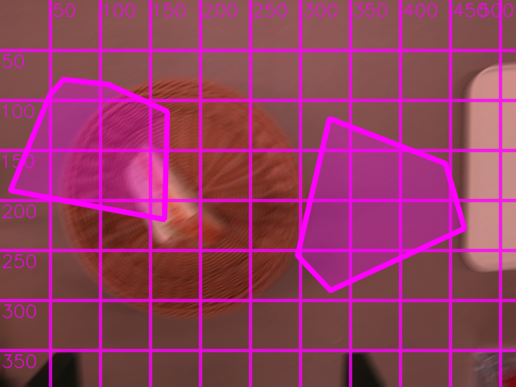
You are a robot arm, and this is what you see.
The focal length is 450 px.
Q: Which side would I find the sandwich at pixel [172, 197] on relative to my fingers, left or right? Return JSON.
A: {"answer": "left"}
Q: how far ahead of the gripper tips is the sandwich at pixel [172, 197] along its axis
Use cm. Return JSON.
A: {"answer_cm": 33.5}
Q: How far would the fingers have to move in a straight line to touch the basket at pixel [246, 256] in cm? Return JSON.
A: {"answer_cm": 43.5}
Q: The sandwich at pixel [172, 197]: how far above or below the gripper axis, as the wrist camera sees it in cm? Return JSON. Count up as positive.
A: {"up_cm": 1.7}
